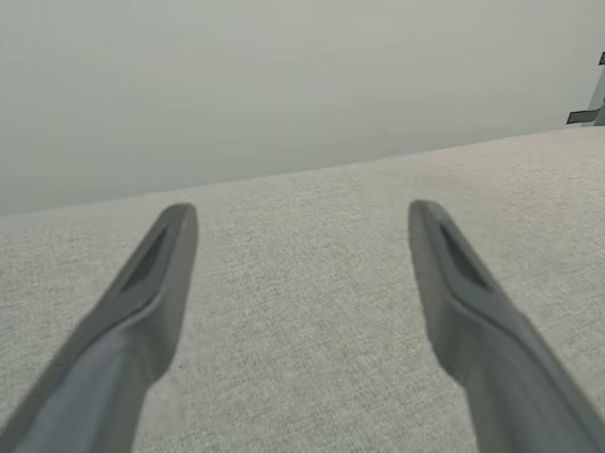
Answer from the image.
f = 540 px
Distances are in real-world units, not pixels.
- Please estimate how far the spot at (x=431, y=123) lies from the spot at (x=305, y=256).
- about 0.417 m
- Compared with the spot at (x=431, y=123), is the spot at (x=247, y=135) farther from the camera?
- no
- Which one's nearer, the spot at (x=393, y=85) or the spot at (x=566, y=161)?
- the spot at (x=566, y=161)
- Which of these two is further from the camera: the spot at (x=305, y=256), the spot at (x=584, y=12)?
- the spot at (x=584, y=12)
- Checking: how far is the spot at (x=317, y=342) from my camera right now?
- about 0.231 m
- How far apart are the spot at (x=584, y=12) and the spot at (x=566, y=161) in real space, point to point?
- about 0.284 m
